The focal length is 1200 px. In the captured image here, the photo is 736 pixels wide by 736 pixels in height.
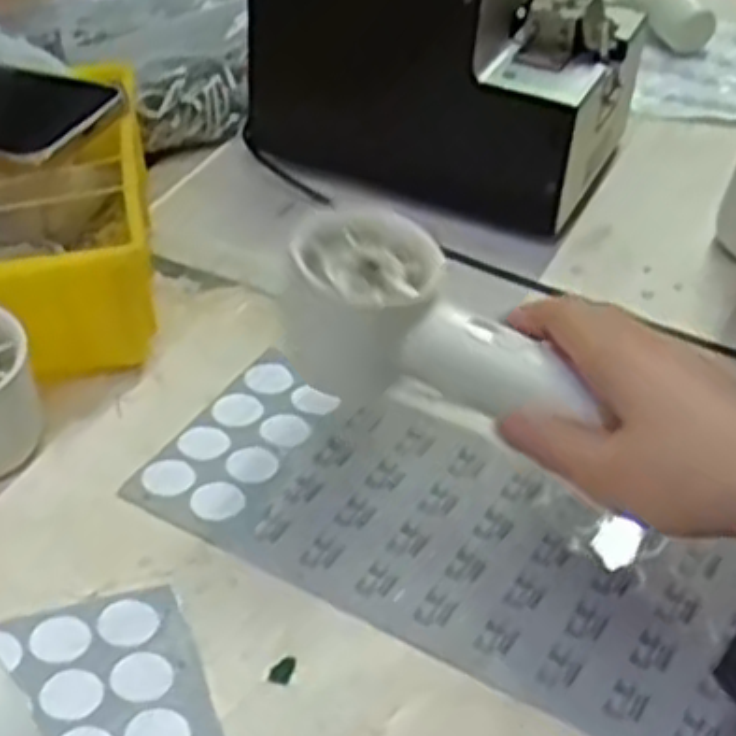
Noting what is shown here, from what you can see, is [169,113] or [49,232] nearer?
[49,232]

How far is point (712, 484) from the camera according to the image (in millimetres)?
374

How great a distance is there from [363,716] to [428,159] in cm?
31.8

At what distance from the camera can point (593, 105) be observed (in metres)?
0.611

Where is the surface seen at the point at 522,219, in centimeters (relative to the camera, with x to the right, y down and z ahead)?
(7.8, -7.5, 61.9)

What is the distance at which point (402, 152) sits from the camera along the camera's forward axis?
629mm

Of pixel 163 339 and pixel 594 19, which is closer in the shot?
pixel 163 339

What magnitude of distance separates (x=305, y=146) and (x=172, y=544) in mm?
270

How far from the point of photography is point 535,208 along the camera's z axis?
0.612 meters

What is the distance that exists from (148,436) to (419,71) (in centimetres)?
23.2

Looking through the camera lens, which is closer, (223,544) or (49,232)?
(223,544)

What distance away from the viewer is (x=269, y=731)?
1.312 feet

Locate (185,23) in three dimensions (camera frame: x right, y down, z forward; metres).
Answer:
(-0.106, -0.200, 0.698)

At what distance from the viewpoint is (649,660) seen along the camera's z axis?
43.0 cm

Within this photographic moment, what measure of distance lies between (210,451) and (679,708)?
21.0cm

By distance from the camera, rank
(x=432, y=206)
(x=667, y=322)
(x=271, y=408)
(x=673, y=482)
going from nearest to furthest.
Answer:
(x=673, y=482) → (x=271, y=408) → (x=667, y=322) → (x=432, y=206)

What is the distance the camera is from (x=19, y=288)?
0.502m

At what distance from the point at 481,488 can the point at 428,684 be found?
3.82 inches

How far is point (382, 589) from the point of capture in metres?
0.448

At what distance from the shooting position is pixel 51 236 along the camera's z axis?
1.963ft

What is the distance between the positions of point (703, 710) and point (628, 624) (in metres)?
0.045

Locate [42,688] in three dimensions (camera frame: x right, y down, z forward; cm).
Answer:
(-11.3, 11.1, 40.8)

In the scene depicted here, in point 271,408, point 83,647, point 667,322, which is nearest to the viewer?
point 83,647
